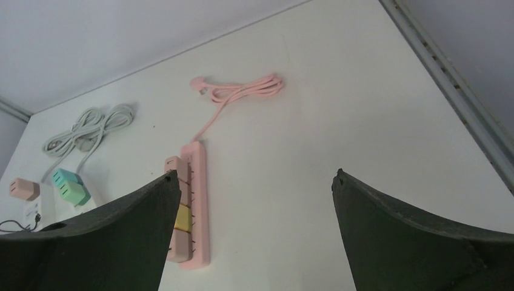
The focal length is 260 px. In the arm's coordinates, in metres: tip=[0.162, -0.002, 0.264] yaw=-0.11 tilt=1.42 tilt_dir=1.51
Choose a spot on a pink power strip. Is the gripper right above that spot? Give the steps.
Pink power strip: pixel (190, 247)
Spot straight below the gripper: (319, 245)
Error right in the image: about -0.190 m
Error up in the image: about 0.003 m
Image right, in the arm's axes = (cos(yaw), sin(yaw)) = (cos(-0.11), sin(-0.11)) = (0.994, -0.110)
Image up, in the arm's axes = (-sin(yaw), cos(yaw)) = (0.110, 0.994)
Move = error right * image right + error up * image up = -0.190 * (0.994, -0.110) + 0.003 * (0.110, 0.994) = (-0.189, 0.024) m
New position = tip + move = (0.162, -0.002) + (-0.189, 0.024) = (-0.027, 0.022) m
Length of the move = sqrt((-0.189)^2 + 0.024^2) = 0.191 m
Lined up (within 0.02 m)? 0.191 >= 0.02, so no
